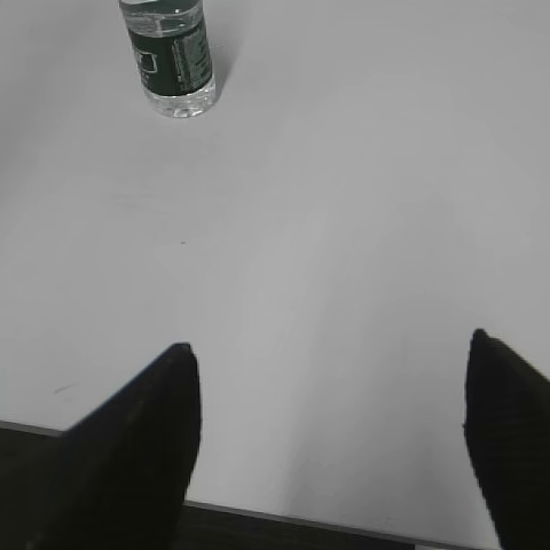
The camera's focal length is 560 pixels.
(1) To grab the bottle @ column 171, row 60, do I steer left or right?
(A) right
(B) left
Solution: (B) left
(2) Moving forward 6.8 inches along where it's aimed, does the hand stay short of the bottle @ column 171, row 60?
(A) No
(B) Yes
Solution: (B) Yes
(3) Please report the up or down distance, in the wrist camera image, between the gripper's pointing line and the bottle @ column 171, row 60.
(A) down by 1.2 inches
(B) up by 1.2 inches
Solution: (B) up by 1.2 inches
